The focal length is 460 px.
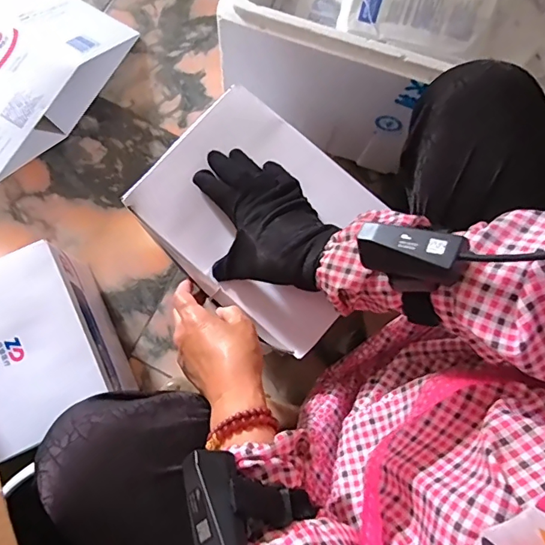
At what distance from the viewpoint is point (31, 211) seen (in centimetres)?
82.2

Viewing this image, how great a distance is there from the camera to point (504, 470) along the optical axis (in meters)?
0.30

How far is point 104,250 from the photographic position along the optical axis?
0.83 metres

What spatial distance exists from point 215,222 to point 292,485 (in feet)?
0.91

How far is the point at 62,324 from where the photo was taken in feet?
2.05

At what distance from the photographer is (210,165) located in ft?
1.64

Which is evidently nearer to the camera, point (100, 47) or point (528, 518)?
point (528, 518)

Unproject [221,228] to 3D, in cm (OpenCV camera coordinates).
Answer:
(-5.7, -4.9, 50.2)

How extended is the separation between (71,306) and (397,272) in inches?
18.82

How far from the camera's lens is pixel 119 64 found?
34.11 inches

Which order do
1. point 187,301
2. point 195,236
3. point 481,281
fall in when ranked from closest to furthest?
point 481,281 → point 187,301 → point 195,236

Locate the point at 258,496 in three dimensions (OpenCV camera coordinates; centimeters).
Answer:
(-1.1, 15.2, 31.3)

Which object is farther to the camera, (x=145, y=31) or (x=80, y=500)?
(x=145, y=31)

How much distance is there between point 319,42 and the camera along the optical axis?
58.5 centimetres

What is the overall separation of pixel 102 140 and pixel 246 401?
2.185 feet

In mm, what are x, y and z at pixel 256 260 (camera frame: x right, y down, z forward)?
(-16, -12, 438)

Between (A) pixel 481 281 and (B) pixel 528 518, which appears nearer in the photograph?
(B) pixel 528 518

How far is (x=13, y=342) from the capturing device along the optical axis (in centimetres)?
61.4

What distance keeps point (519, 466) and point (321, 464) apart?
174 mm

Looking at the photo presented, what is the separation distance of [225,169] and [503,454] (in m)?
0.36

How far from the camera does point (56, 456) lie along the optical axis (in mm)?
348

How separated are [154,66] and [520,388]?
830 millimetres

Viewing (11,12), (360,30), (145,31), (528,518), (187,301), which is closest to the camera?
(528,518)
